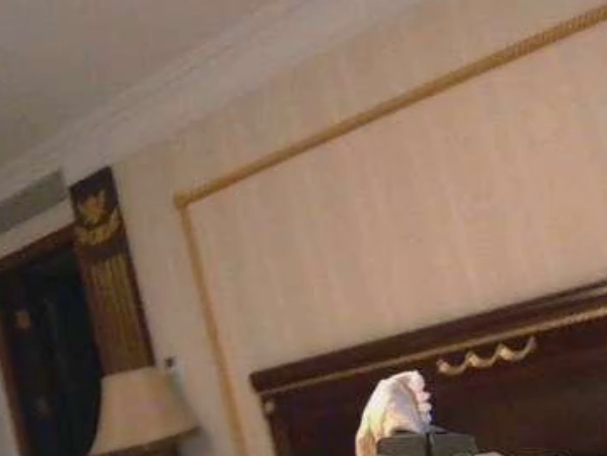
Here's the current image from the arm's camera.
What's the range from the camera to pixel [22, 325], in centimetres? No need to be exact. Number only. 382
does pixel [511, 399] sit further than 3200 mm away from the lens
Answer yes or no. no
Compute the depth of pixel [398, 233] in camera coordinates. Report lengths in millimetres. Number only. 2373
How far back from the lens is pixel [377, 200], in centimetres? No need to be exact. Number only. 243
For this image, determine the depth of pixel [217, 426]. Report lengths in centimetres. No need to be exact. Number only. 284
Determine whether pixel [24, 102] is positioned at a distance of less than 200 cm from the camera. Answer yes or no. no
